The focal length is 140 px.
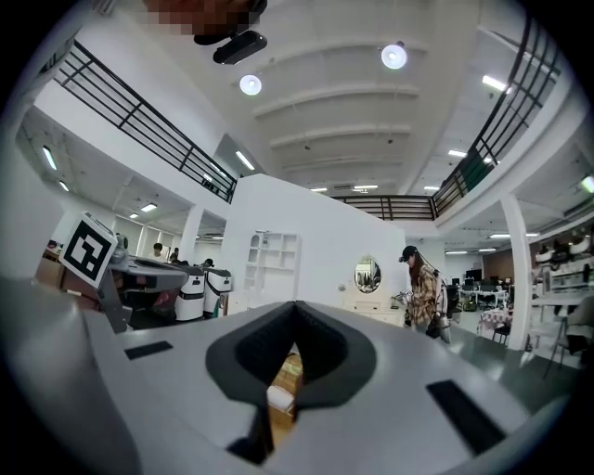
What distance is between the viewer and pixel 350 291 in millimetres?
2092

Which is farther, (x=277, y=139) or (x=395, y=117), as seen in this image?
(x=277, y=139)

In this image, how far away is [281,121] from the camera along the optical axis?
4.204m

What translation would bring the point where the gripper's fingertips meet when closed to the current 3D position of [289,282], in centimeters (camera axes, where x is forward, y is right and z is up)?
(225.4, -16.4, -79.3)

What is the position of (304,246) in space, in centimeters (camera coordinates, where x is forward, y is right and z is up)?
(251.6, 10.8, -22.4)

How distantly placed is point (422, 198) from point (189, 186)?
622.7 cm

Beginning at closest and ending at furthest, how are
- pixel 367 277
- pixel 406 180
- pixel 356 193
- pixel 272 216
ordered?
pixel 367 277
pixel 272 216
pixel 406 180
pixel 356 193

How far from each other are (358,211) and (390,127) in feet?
13.439

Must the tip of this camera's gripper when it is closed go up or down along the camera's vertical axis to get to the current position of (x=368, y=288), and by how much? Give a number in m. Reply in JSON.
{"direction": "down", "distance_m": 0.826}

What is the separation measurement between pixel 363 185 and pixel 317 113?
13.271 feet

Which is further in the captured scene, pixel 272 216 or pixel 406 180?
pixel 406 180

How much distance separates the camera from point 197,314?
1791 mm

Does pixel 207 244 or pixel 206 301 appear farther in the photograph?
pixel 207 244

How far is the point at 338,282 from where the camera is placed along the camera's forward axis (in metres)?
2.188

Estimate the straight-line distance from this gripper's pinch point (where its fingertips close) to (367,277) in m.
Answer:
2.347

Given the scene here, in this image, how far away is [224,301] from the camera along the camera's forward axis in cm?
207.5

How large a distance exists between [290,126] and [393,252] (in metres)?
5.207

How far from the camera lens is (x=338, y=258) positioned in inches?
90.26

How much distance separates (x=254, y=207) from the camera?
10.233 ft

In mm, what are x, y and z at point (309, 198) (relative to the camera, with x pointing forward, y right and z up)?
(2750, 212, 719)

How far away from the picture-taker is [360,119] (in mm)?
3732

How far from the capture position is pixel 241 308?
1889 millimetres

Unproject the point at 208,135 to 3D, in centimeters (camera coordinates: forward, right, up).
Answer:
(285.9, -237.8, 257.8)

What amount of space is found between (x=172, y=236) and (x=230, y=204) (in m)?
6.256

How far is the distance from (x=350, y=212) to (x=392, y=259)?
1.071 meters

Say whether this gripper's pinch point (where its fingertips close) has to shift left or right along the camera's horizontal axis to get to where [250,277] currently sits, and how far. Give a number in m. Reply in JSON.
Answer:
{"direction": "left", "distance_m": 0.914}

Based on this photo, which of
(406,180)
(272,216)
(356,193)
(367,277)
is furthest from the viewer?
(356,193)
